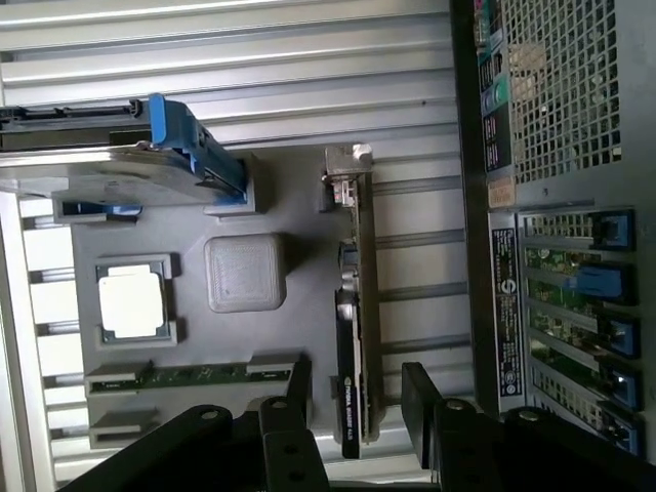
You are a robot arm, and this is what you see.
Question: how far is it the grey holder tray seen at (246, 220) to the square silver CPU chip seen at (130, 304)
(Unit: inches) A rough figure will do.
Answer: 4 inches

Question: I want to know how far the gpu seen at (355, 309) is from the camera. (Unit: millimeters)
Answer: 219 millimeters

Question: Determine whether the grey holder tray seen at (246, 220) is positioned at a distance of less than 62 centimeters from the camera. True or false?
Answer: true

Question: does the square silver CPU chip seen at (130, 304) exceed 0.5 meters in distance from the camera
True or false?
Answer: false

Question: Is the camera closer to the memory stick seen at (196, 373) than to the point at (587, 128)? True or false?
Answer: false

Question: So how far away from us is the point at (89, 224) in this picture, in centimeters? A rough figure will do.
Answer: 28 centimeters

